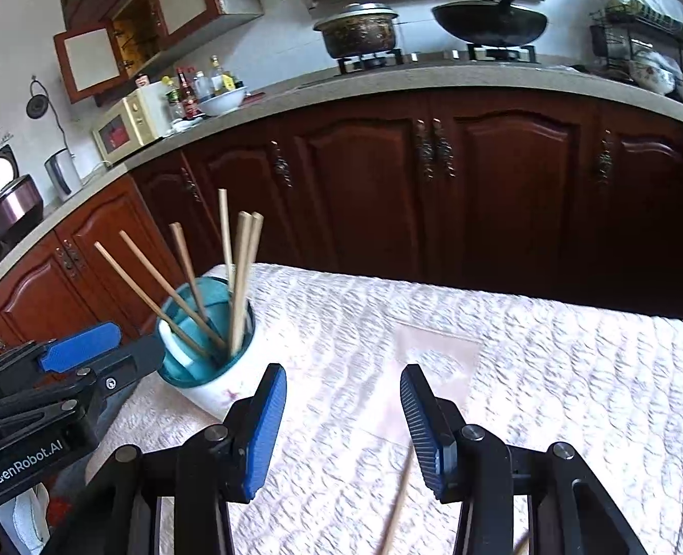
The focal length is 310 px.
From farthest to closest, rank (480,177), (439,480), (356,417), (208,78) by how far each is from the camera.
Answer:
(208,78), (480,177), (356,417), (439,480)

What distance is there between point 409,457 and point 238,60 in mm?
1625

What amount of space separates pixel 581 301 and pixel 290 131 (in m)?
0.972

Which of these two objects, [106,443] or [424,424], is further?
[106,443]

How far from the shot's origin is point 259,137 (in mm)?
813

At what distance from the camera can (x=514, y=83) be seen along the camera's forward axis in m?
0.485

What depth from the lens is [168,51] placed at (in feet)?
3.229

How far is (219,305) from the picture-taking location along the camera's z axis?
13.35 inches

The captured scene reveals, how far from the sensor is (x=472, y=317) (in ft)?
1.057

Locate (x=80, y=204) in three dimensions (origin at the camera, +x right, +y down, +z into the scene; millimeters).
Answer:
(-1016, -305, 890)

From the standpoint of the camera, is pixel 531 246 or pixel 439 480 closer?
pixel 439 480

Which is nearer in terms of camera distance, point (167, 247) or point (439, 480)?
point (439, 480)

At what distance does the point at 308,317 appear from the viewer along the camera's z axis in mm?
415

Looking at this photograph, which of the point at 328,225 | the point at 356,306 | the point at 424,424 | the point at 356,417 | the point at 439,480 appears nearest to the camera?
the point at 439,480

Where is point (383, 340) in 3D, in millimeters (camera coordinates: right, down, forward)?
(50, 75, 364)

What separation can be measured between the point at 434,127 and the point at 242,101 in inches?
27.40

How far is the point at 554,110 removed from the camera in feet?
1.619

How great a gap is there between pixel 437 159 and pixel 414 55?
29.6cm

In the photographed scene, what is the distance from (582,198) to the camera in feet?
1.900

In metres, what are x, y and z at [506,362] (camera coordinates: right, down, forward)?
(0.176, 0.088, 0.292)

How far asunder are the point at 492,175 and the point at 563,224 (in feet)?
0.752

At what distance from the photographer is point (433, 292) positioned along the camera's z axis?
35.9cm

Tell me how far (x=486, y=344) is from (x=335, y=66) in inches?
49.26
